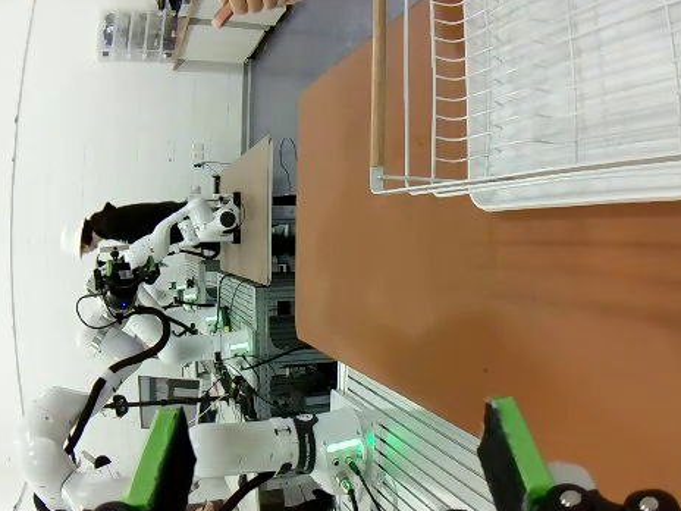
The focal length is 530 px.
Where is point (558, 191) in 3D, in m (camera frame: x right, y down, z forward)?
(0.215, -0.065, 0.493)

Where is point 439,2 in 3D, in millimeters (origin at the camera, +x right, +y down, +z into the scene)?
(136, -354, 676)

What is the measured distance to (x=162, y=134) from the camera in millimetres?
4082

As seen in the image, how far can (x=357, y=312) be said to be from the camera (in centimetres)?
94.0

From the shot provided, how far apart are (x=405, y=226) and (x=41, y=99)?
3889 mm

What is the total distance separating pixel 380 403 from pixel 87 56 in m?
3.914

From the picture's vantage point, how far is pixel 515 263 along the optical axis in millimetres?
553

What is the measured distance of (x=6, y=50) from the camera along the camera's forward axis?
3.418m

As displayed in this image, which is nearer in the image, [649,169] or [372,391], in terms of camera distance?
[649,169]

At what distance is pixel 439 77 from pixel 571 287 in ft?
1.061

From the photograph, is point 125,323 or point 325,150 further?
point 125,323

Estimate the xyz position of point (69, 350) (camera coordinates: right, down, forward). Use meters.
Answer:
(-2.089, 0.704, 3.687)

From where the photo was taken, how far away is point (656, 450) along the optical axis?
0.368 metres

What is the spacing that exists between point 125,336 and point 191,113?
3397 mm

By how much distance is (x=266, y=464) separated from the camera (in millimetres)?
992

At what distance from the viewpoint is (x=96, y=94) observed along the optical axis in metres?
3.790

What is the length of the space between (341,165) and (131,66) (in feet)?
11.955

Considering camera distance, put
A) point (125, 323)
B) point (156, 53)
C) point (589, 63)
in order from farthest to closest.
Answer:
point (156, 53) > point (125, 323) > point (589, 63)

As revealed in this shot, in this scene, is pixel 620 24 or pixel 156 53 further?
pixel 156 53

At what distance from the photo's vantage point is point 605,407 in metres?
0.428

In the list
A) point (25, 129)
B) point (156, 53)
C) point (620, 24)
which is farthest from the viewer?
point (156, 53)

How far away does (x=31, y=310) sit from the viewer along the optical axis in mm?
3557

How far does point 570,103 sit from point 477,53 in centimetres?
14.7
